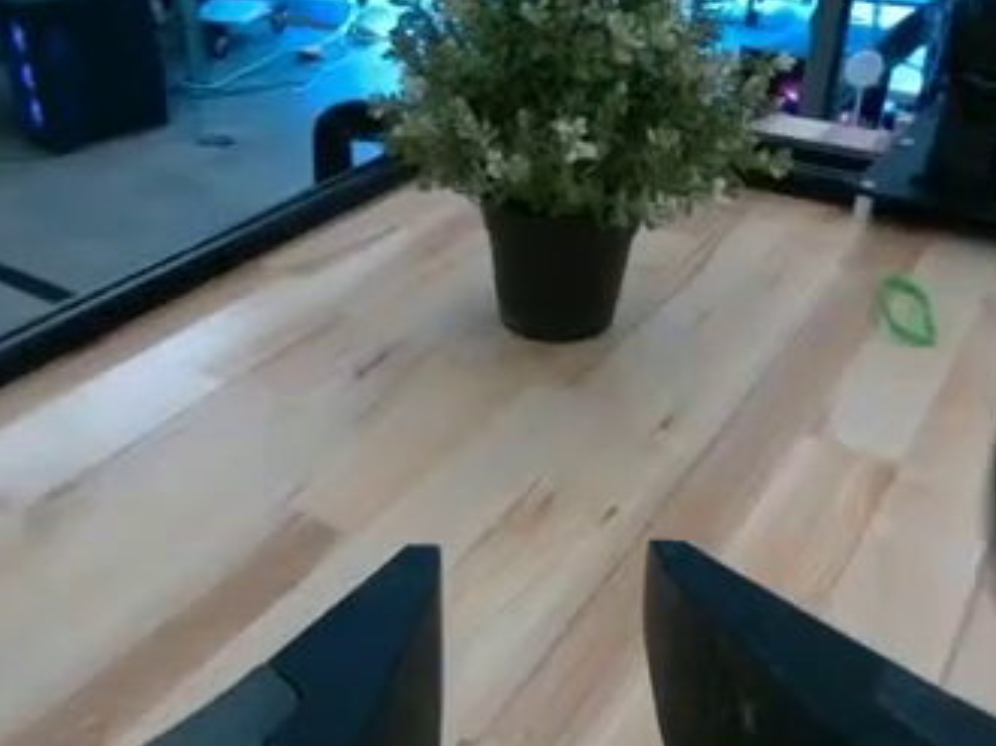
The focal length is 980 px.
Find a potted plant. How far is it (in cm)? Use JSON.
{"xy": [571, 110], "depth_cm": 42.9}
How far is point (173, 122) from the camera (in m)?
3.557
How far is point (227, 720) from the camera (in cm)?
6.6
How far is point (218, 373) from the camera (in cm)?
51.3
